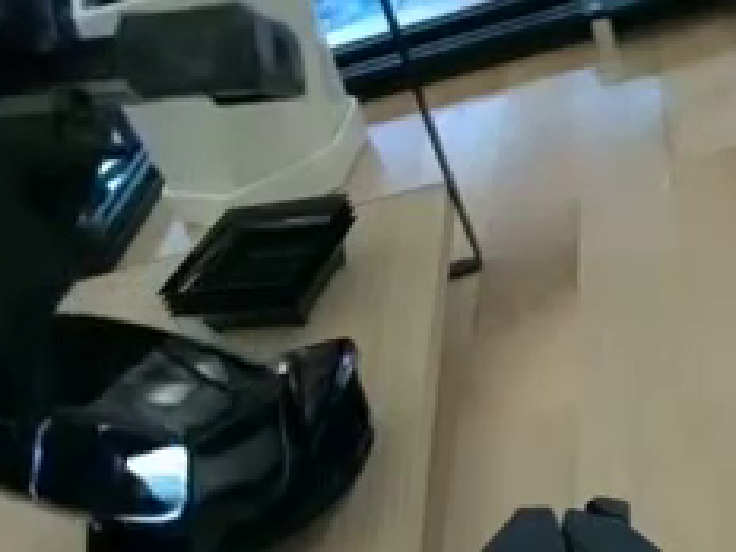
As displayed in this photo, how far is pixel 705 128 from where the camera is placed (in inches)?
20.75

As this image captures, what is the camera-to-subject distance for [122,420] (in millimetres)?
295

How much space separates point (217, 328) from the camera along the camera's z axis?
42.2 centimetres

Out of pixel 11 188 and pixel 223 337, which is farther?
pixel 223 337

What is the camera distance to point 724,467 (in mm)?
326

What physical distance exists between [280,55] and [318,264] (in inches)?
5.65

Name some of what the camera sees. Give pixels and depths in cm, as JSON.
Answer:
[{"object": "plate", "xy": [207, 439], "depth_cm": 29.2}]

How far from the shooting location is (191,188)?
2.021 ft

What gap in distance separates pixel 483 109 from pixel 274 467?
0.397m

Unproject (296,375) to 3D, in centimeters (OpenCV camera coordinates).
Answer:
(-2.1, 3.1, 31.5)

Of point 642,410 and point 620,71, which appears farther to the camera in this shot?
point 620,71

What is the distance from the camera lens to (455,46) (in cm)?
70.2

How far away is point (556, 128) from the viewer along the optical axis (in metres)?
0.584

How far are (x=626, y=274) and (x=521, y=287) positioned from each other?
4.8 cm

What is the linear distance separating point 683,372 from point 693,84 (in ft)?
0.835

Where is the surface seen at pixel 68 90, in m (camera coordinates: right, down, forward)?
(-0.077, -0.047, 0.279)

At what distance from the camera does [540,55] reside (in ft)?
2.243

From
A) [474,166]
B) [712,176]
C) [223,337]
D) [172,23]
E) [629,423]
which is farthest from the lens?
[474,166]
